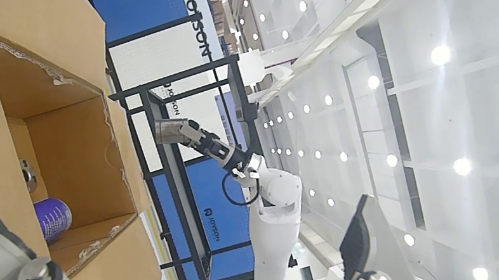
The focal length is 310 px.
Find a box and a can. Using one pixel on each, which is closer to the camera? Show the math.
Box: pixel (17, 89), depth ~ 40.1 cm
Can: pixel (54, 214), depth ~ 44.2 cm
Comparison: 40.1 < 44.2
Answer: box
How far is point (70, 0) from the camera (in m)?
0.396
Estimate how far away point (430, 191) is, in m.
3.823
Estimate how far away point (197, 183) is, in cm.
338.3
